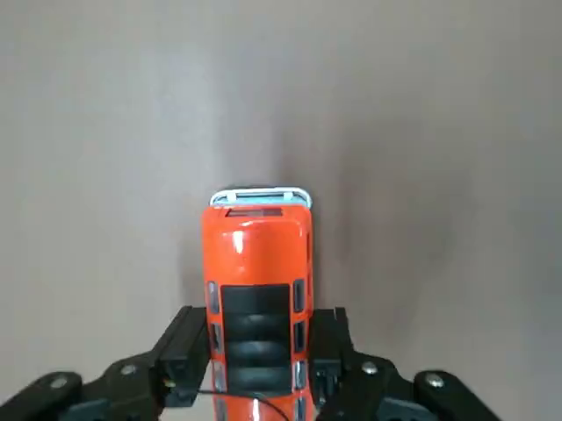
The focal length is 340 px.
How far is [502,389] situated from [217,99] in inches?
8.89

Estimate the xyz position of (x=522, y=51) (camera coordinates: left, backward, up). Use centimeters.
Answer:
(-11.6, -16.4, 8.0)

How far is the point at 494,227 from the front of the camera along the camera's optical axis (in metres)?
0.179

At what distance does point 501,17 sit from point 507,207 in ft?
0.306

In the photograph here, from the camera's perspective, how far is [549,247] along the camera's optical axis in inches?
7.09

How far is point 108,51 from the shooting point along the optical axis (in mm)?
166

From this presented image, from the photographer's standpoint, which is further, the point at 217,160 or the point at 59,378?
the point at 217,160

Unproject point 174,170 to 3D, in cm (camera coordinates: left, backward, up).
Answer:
(5.6, -17.5, 2.3)

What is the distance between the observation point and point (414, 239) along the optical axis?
0.180 m

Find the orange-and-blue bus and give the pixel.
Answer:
(257,281)

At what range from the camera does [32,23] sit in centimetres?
16.4

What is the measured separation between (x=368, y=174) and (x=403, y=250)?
1.77 inches

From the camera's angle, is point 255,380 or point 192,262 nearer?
point 255,380

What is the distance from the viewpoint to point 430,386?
0.090m

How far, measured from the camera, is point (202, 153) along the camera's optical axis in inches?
6.83

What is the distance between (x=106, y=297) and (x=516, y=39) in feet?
0.818

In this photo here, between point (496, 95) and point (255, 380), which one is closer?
point (255, 380)

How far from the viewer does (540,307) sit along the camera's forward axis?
0.185m
